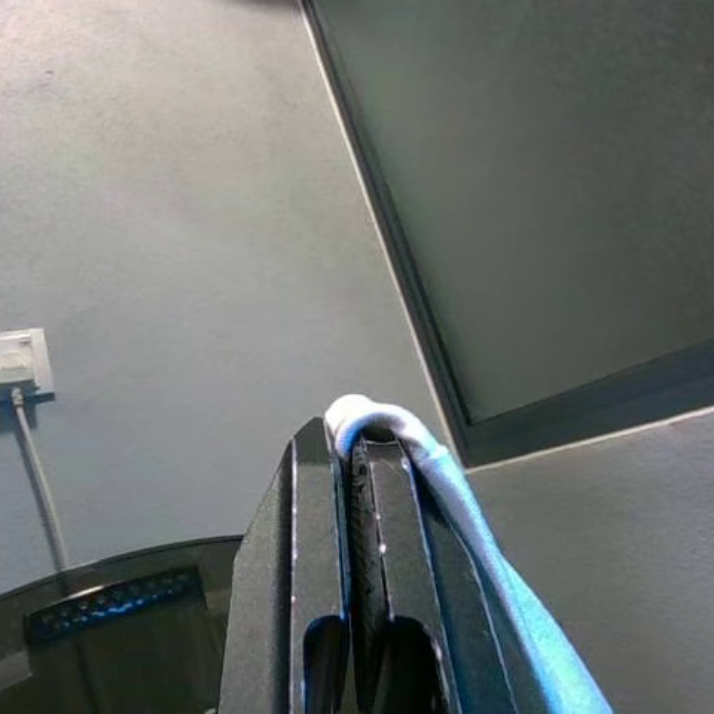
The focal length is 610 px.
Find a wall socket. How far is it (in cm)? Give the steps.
Location: (8, 366)
Edge pixels: (6, 332), (14, 389)
Apparent size = √((14 - 6)² + (389 - 332)²) = 58 px
Physical size ≈ 7.2 cm
Distance = focal length · physical size / apparent size = 610 · 7.2 / 58 = 75.7 cm
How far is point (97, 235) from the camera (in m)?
0.83
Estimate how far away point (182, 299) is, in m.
0.85
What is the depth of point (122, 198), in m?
0.87
